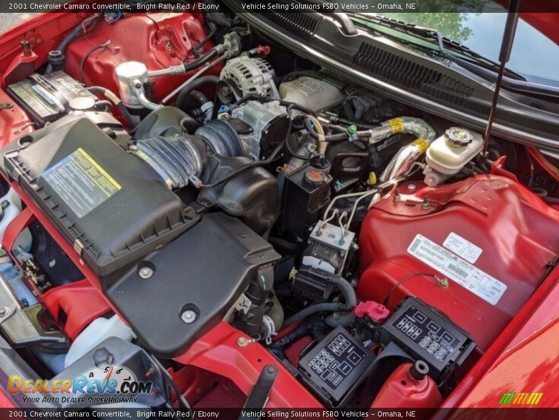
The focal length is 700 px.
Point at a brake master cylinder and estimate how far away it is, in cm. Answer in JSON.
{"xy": [450, 154], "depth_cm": 171.1}
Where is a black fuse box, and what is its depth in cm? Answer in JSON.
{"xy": [427, 336], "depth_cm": 139.9}
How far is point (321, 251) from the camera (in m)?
1.628
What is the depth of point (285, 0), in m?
2.003
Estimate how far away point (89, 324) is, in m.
1.489
